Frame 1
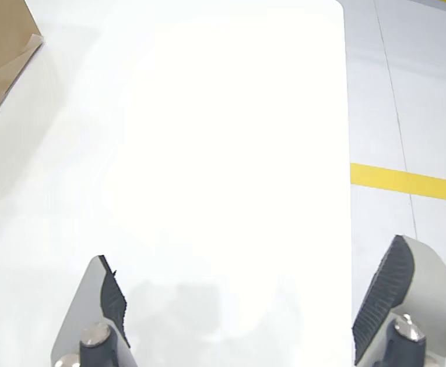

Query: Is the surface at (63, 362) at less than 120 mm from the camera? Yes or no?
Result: yes
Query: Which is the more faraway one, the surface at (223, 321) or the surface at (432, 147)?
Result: It would be the surface at (432, 147).
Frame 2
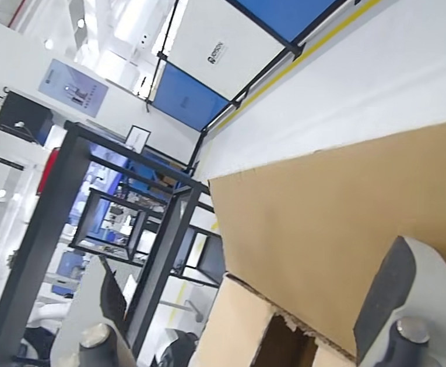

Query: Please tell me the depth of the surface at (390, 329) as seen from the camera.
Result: Maybe 64 mm.
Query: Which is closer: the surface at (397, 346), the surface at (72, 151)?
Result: That's the surface at (397, 346).
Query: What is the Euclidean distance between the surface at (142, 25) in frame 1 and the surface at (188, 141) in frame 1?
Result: It comes to 194 mm.
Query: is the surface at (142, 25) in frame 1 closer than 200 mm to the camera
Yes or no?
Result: no
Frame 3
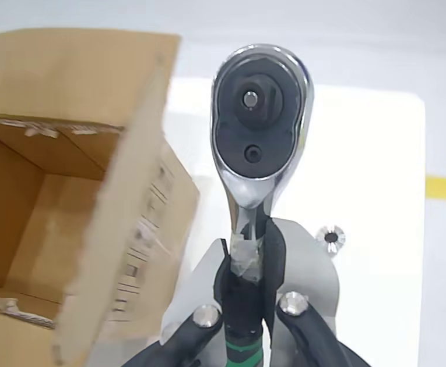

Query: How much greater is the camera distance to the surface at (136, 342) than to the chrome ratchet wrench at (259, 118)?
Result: Around 297 mm deeper.
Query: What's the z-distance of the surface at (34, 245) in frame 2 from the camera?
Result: I'd estimate 672 mm.
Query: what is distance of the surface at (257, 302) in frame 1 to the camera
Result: I'd estimate 210 mm.
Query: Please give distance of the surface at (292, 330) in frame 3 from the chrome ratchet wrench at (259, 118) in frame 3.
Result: The distance is about 66 mm.
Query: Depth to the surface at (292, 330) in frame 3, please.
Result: Around 75 mm.
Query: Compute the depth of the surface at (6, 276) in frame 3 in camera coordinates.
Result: Around 479 mm.
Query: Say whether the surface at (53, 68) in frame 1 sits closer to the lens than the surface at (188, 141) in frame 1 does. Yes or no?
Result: no
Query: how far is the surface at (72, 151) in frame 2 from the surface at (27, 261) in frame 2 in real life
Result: My estimate is 270 mm.
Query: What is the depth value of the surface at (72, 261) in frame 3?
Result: The camera is 462 mm from the surface at (72, 261) in frame 3.
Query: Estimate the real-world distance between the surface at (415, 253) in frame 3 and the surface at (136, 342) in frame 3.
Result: Roughly 425 mm.
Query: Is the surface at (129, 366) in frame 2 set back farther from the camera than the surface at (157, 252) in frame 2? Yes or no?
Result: no
